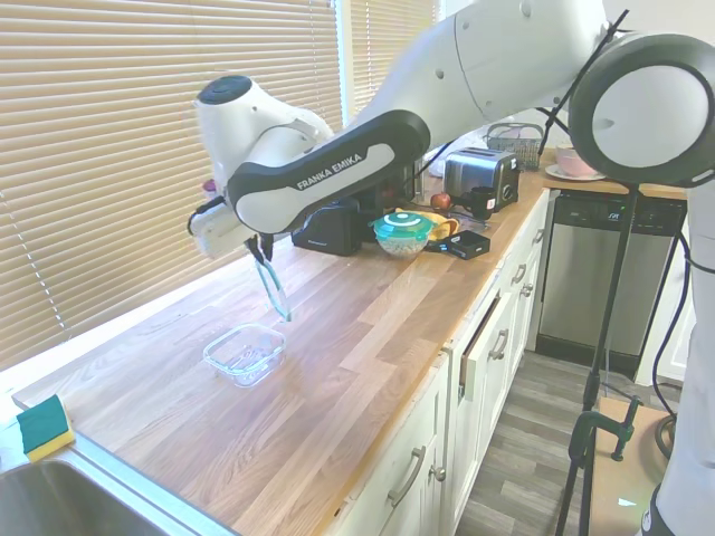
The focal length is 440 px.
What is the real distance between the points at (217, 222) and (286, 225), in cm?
18.1
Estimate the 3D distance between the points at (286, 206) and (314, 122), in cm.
13.5
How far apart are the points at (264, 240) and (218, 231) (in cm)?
11.1
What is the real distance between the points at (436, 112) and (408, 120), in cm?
2.8
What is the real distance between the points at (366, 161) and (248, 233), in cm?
33.7
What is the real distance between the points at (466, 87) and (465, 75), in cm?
1.2
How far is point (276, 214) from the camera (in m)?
0.51
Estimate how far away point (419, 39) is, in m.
0.43
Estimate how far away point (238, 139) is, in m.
0.56
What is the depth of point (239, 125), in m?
0.55
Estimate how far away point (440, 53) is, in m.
0.40
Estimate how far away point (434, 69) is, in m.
0.41
